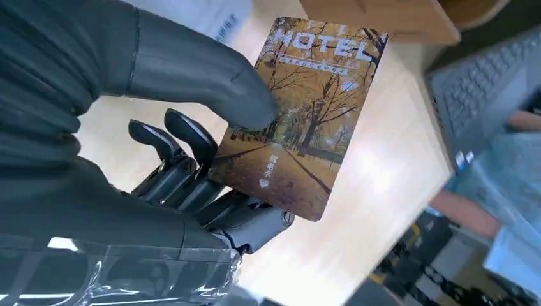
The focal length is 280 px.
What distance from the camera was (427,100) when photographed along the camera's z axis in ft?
1.315

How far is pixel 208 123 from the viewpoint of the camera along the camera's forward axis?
0.769ft

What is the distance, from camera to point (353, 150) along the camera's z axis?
356 millimetres

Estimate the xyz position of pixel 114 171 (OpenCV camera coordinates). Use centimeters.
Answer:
(-12.1, 1.3, 21.2)

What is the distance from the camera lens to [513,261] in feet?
2.091

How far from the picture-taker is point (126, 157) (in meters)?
0.212

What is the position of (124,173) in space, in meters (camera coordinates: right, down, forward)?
(-0.115, 0.014, 0.216)

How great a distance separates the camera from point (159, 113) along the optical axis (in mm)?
209

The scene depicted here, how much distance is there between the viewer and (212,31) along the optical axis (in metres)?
0.209

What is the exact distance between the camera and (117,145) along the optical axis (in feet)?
0.670

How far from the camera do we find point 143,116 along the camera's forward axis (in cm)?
20.4
